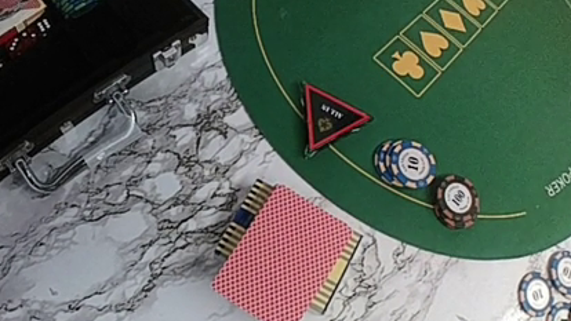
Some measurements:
Grasp planning: width of the red-backed card deck located at x=288, y=250 in mm? Leave out the unit.
Answer: 88
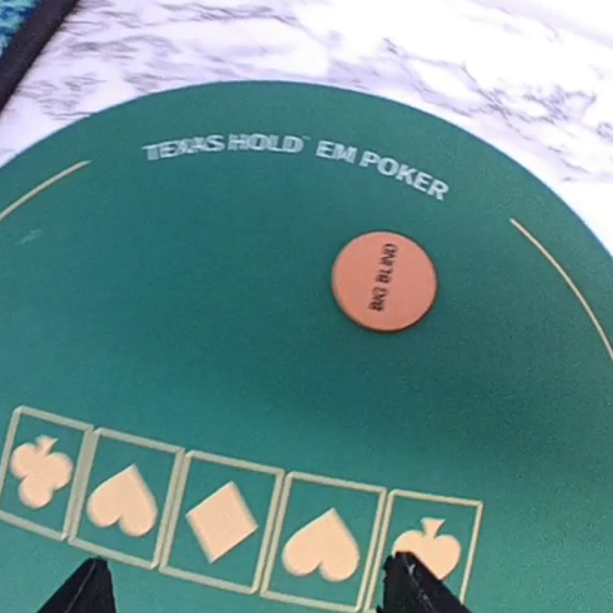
Grasp planning: width of the orange Big Blind button located at x=383, y=276 in mm? Leave out the unit.
Answer: 50
